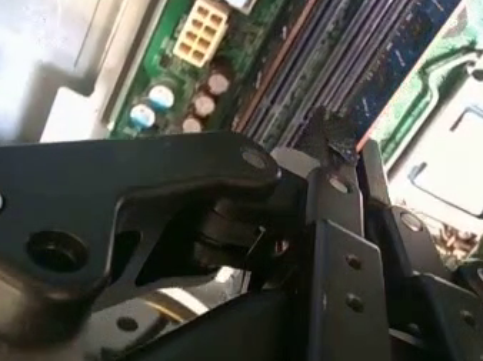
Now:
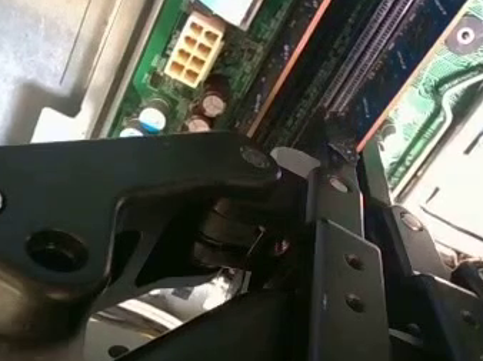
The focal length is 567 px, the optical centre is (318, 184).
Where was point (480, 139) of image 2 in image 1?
[464, 116]
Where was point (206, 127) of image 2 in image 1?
[211, 105]
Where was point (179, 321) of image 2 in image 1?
[184, 292]
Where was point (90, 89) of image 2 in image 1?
[103, 70]
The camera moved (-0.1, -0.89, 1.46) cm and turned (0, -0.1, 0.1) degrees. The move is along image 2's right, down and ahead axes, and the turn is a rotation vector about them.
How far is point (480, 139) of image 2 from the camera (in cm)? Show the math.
Same point in image 1: (464, 116)
Lens distortion: small
With the camera's turn undone = (464, 116) rotated by (0, 0.1, -0.1) degrees = (465, 116)
Shift in y = 116 - 139 = -23 px
Pixels from centre = 116 - 184 = -68 px
Depth = (focal length * move down - pixels from centre * move ahead) / shift = (567 * (-0.89) - (-68) * 1.46) / (-23) = (-504.63 - (-99.28)) / (-23) = -405.35 / (-23) = 17.6 cm
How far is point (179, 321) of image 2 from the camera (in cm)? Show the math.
Same point in image 1: (184, 292)
Lens distortion: small
With the camera's turn undone = (184, 292) rotated by (0, 0.1, -0.1) degrees = (185, 292)
Shift in y = 292 - 321 = -29 px
Pixels from centre = 292 - 184 = 108 px
Depth = (focal length * move down - pixels from centre * move ahead) / shift = (567 * (-0.89) - 108 * 1.46) / (-29) = (-504.63 - 157.68) / (-29) = -662.31 / (-29) = 22.8 cm
